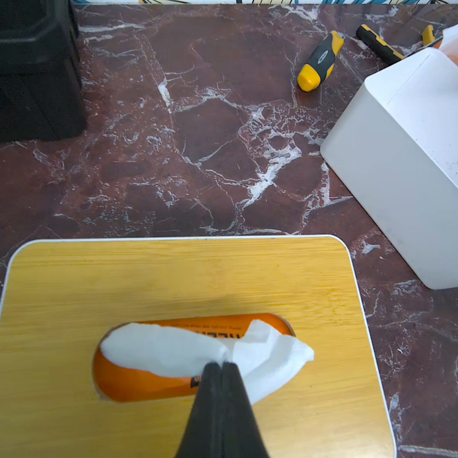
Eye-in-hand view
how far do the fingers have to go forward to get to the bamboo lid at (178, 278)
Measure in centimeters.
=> About 6.3cm.
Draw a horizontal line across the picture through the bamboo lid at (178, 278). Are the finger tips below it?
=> Yes.
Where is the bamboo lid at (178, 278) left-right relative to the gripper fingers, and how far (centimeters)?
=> Approximately 2.5cm to the left.
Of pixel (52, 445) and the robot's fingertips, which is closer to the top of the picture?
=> The robot's fingertips are closer to the top edge than pixel (52, 445).
